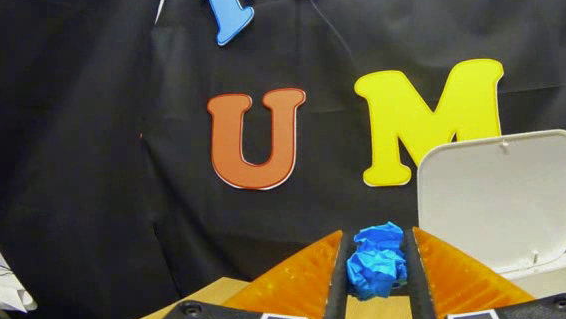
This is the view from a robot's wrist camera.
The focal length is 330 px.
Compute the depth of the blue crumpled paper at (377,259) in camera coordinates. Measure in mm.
118 mm
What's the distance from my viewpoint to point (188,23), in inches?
35.6 in
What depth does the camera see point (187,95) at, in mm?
885 mm
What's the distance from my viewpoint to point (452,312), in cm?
7.2 cm
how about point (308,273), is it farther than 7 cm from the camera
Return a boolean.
true
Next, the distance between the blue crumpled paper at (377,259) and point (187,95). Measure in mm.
863 mm
